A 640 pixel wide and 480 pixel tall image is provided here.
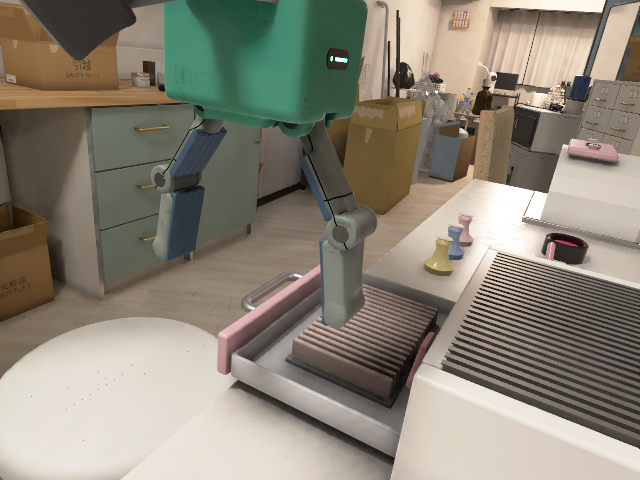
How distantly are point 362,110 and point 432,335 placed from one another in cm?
291.7

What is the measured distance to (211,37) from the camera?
0.584 ft

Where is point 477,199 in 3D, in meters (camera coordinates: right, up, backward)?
(0.336, 0.086, -0.960)

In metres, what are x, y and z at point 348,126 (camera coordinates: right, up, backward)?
(0.221, 0.879, -3.484)

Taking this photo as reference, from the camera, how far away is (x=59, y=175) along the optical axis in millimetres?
1713

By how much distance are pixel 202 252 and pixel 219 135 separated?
7.186 feet

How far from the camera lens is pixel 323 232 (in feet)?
9.197

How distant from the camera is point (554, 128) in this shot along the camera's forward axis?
2.990 m

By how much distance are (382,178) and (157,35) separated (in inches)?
65.08

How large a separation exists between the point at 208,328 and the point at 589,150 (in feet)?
4.559

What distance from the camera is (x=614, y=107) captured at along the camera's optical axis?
2455 millimetres

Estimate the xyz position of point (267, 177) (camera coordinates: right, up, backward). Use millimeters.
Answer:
(-367, 437, -3149)

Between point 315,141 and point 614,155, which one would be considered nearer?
point 315,141

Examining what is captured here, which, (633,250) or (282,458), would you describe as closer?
(282,458)

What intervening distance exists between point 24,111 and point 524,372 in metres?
1.989

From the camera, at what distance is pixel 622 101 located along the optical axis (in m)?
2.394

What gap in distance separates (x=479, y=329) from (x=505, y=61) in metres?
7.325

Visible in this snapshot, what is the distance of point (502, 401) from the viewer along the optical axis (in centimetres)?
22.5

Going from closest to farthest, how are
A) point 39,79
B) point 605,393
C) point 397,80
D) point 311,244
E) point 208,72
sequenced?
1. point 208,72
2. point 605,393
3. point 39,79
4. point 311,244
5. point 397,80

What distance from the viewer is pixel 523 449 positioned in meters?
0.219

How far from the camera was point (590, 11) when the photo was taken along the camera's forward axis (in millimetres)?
5459

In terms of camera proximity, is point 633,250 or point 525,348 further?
point 633,250

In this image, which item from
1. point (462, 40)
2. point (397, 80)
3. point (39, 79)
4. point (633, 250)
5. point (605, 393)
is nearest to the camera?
point (605, 393)
